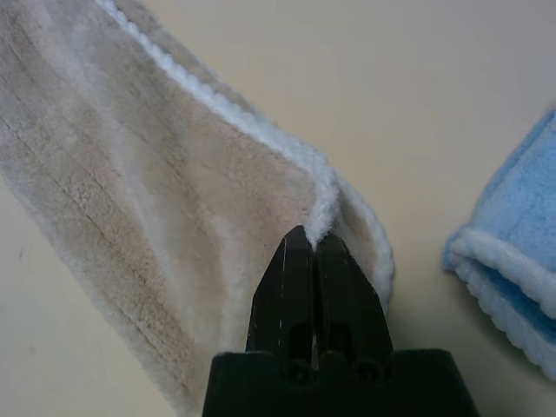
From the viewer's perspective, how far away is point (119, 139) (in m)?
0.157

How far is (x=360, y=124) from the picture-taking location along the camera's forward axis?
7.24 inches

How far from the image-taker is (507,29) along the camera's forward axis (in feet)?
0.683

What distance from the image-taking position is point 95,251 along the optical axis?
150 millimetres

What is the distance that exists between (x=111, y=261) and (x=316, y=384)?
11.4 cm

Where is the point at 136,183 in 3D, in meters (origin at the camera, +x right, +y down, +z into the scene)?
(-0.061, -0.012, 0.151)

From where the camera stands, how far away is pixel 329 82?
0.195 metres

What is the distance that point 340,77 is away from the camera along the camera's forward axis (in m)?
0.196

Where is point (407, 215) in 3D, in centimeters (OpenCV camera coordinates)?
(6.5, 0.2, 16.4)

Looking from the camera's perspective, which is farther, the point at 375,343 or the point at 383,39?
the point at 383,39

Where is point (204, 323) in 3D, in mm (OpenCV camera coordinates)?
(-27, 44, 135)

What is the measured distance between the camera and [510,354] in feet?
0.464

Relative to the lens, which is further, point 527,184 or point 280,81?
point 280,81

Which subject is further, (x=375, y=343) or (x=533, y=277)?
(x=533, y=277)

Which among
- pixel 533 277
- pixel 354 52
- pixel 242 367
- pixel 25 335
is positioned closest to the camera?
pixel 242 367

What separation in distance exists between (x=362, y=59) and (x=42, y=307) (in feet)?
0.695

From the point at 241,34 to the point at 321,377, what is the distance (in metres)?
0.205

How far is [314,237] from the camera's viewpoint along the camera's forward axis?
114mm

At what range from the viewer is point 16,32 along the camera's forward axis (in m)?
0.182

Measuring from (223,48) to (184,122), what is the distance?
73 millimetres

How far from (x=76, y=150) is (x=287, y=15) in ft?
0.497

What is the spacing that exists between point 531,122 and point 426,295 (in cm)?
11.8

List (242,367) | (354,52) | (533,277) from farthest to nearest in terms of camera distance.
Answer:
(354,52), (533,277), (242,367)
